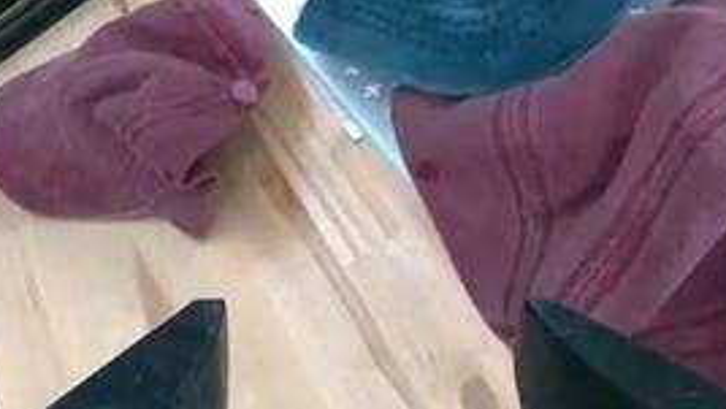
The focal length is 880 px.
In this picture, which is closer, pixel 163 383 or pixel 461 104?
pixel 163 383

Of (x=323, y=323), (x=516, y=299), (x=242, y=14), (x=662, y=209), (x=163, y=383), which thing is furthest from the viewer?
(x=242, y=14)

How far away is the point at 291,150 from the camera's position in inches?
21.31

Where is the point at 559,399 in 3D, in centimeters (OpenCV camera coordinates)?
(2.0, 2.0, 9.3)

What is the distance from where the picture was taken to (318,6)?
31.8 centimetres

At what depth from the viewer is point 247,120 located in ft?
1.845

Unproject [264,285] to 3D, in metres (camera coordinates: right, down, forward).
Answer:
(-0.058, 0.047, 0.502)

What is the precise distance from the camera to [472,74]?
293 millimetres

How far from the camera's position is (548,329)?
0.096 meters

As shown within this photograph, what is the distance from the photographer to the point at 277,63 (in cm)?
57.6

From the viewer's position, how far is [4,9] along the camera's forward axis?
2.233 ft

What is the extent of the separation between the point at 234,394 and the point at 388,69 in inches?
9.74

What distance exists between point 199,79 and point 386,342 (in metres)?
0.188

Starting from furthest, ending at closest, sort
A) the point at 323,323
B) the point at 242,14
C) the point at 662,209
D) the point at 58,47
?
the point at 58,47, the point at 242,14, the point at 323,323, the point at 662,209

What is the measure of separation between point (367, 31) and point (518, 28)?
0.051 m

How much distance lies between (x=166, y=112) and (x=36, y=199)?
0.469ft

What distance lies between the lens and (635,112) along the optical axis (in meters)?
0.259

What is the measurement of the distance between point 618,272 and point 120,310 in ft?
1.175

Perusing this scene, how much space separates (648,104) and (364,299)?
254mm

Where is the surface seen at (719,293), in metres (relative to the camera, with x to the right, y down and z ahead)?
(0.095, 0.024, 0.243)

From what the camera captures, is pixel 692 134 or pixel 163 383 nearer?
pixel 163 383

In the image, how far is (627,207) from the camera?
0.804ft
